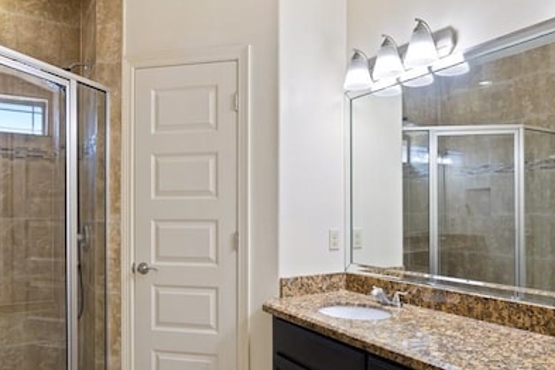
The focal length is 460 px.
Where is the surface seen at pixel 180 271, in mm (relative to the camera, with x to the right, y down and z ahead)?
(-517, 467, 2464)

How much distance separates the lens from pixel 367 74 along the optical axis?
92.5 inches

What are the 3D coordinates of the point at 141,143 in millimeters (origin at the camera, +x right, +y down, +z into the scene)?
(-732, -221, 2554)

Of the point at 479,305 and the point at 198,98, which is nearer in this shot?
the point at 479,305

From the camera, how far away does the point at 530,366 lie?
47.8 inches

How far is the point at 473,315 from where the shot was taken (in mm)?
1804

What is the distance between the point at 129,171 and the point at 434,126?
1.60 meters

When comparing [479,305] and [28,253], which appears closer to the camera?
[479,305]

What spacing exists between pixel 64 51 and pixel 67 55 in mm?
30

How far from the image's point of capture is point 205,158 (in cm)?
246

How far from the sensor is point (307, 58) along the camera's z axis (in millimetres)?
2460

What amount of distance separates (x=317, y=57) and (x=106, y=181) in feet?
4.35

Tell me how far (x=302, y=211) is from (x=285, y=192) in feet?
0.46

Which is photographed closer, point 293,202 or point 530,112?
point 530,112

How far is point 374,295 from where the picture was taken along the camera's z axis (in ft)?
7.02

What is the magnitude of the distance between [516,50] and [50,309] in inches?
102

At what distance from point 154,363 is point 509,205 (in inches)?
76.7

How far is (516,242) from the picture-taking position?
1727mm

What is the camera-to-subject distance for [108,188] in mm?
2573

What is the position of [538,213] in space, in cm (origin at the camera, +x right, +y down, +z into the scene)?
(96, 11, 165)

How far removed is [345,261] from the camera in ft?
8.20
